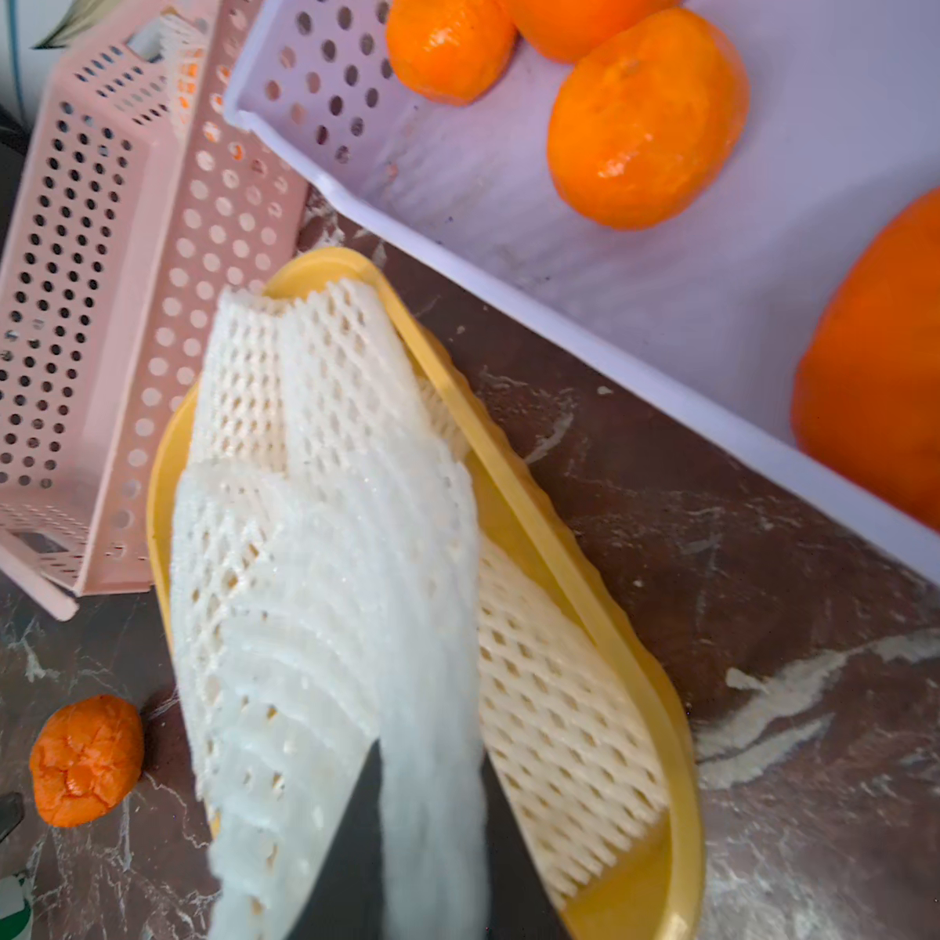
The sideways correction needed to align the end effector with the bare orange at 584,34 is 58 mm to the right.
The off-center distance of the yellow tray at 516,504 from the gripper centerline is 25 mm to the right.
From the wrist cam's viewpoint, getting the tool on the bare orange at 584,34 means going up.
